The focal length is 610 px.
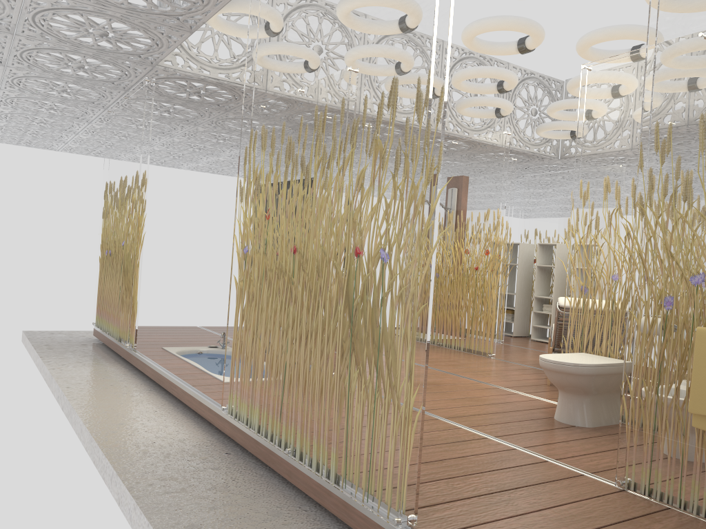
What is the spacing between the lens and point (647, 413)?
9.07 feet

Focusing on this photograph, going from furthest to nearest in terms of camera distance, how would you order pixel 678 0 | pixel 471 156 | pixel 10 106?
pixel 10 106
pixel 471 156
pixel 678 0

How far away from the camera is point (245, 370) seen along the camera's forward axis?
347cm

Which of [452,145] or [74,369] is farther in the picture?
[452,145]

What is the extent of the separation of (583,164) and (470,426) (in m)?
2.17

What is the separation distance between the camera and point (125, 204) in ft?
20.6

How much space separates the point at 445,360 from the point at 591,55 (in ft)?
10.9

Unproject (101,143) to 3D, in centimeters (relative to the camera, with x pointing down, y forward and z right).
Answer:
(-216, 1093, -451)

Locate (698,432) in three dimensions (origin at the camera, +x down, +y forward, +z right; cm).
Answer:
(71, 257, 145)

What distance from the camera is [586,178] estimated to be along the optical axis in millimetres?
4574

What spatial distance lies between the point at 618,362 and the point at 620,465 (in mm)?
1353

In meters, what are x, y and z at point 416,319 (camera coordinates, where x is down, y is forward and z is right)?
(0.20, 2.24, 0.23)

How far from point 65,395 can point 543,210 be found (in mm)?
7416

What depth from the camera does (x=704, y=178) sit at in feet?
8.57

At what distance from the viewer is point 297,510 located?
9.08 ft

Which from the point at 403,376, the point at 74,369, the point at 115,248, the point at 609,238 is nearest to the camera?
the point at 403,376

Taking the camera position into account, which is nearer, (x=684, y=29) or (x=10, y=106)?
(x=684, y=29)

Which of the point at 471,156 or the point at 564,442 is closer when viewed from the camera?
the point at 564,442

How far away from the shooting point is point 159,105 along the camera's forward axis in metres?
7.78

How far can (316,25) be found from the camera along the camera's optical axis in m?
2.99

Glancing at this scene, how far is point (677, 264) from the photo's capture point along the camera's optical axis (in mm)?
2688

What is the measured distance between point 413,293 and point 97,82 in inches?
235

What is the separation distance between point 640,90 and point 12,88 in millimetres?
6956
